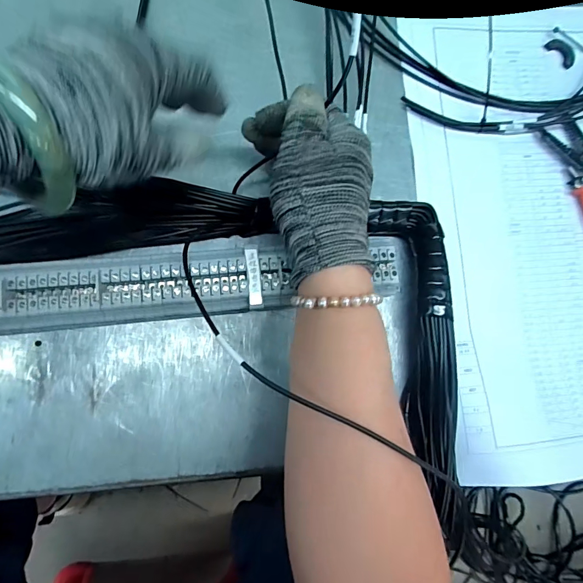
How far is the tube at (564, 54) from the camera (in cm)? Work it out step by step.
Endpoints: (548, 41), (573, 65)
True size: about 3.3 cm
Size in pixels = sqrt((573 - 548)^2 + (65 - 41)^2) = 35 px
Focal length: about 410 px
Depth = focal length * true size / size in pixels = 410 * 3.3 / 35 = 38.7 cm
